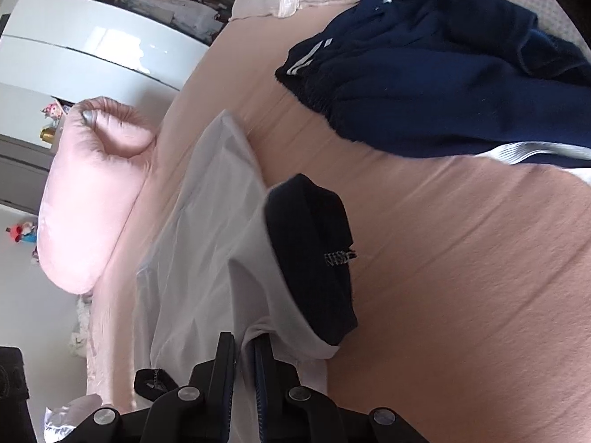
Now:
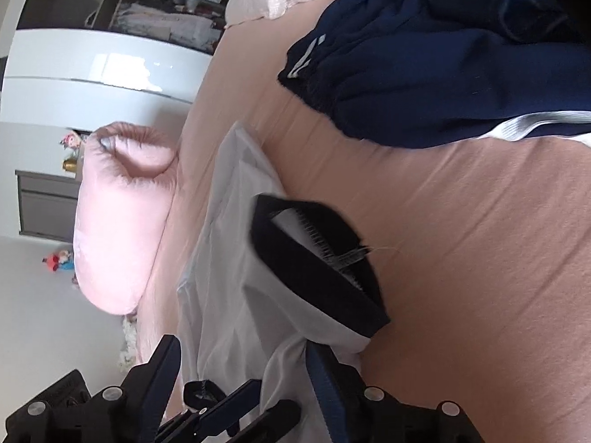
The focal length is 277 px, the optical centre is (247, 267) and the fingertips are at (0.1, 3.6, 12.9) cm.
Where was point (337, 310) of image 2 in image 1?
[312, 308]
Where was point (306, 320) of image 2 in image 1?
[281, 313]
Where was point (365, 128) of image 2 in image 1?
[360, 131]
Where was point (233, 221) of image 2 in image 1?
[204, 210]
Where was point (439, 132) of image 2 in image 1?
[437, 145]
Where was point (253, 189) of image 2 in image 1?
[231, 178]
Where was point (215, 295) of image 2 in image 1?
[175, 283]
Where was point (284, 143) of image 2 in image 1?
[270, 136]
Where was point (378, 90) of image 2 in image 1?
[381, 97]
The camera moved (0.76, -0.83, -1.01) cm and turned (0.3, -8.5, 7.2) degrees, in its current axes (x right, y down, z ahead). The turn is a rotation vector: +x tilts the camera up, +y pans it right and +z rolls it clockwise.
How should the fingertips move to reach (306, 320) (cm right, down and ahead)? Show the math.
In image 1: (281, 313)
Lens distortion: small
With the camera's turn undone = (281, 313) rotated by (-0.3, 8.5, -7.2) degrees = (330, 309)
Shift in x = 330 - 306 = 24 px
Pixels from centre = 330 - 247 = 83 px
Depth = (focal length * move right - pixels from centre * move ahead) / shift = (277 * 0.76 - 83 * (-1.01)) / 24 = (210.52 - (-83.83)) / 24 = 294.35 / 24 = 12.3 cm
Right of the camera = (x - centre x) * depth / focal length = (306 - 247) * 12.3 / 277 = 2.6 cm
Down from the camera = (y - centre y) * depth / focal length = (320 - 267) * 12.3 / 277 = 2.4 cm
From the fingertips = (right, down, depth) - fingertips = (2.6, 2.4, 12.3) - (0.1, 3.6, 12.9) = (2.5, -1.2, -0.6) cm
Is that point where the fingertips would close? maybe
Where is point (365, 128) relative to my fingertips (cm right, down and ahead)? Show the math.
In image 1: (360, 131)
Lens distortion: too large to triangulate
Depth by eye ≈ 15.8 cm
Right of the camera ≈ 8.0 cm
Down from the camera ≈ -9.4 cm
From the fingertips = (right, down, depth) - fingertips = (8.0, -9.4, 15.8) - (0.1, 3.6, 12.9) = (7.9, -13.0, 2.9) cm
Is that point where the fingertips would close? no
